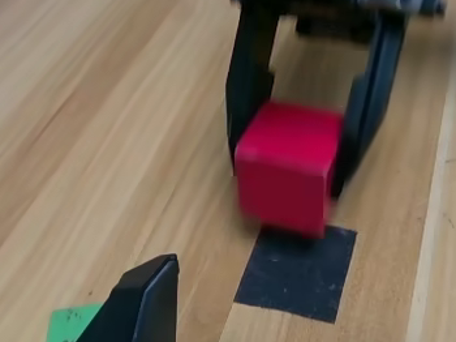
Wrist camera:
Q: Tell me how wide the red block is. No need to be exact.
A: 4cm.
Q: Give me the depth of the red block. No need to be exact.
A: 22cm.
